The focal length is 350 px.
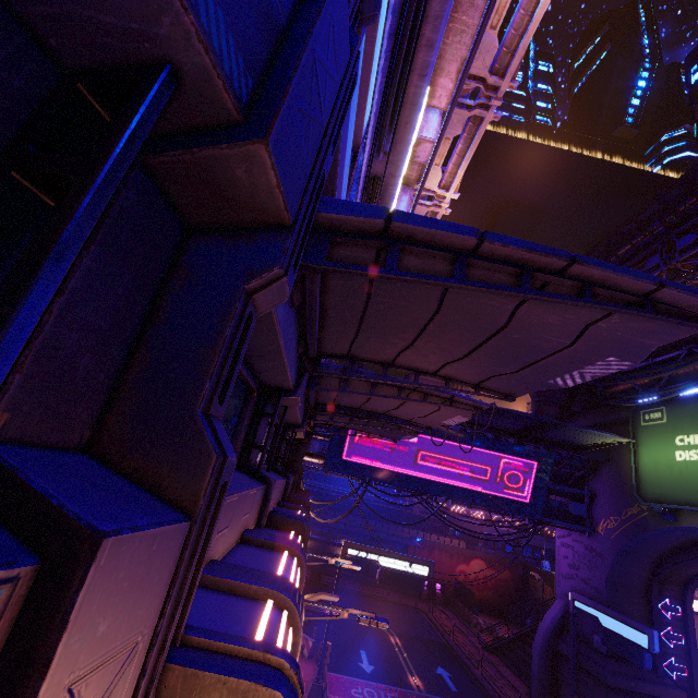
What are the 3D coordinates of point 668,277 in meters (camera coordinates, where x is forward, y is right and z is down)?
(40.09, 36.65, -8.21)

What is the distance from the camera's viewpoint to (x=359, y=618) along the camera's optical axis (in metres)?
7.92

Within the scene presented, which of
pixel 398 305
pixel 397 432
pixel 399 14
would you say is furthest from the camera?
pixel 397 432

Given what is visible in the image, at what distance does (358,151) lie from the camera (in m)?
8.42

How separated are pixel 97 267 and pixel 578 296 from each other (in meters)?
3.99

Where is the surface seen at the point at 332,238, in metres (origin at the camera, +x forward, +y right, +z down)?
(3.24, -0.16, -1.03)

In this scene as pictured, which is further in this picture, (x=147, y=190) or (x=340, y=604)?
(x=340, y=604)

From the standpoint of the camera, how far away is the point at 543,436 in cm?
2202

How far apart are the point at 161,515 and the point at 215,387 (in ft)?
1.97

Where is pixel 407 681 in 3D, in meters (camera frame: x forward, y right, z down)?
(21.70, 3.63, 20.65)

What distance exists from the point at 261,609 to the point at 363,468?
65.7 ft

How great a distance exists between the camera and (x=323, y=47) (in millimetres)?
1899

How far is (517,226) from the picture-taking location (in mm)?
74562

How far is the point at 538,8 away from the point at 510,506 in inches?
927

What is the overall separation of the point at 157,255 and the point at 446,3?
5.71 metres

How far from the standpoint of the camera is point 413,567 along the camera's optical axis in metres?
19.6

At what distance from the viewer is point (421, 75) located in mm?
5625

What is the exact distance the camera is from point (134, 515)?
3.82ft

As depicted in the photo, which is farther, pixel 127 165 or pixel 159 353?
pixel 159 353

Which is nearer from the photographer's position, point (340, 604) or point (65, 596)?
point (65, 596)

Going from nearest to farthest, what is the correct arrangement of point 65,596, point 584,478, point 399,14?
point 65,596 < point 399,14 < point 584,478

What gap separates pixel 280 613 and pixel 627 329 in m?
4.43

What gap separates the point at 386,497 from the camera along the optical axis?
41500 mm
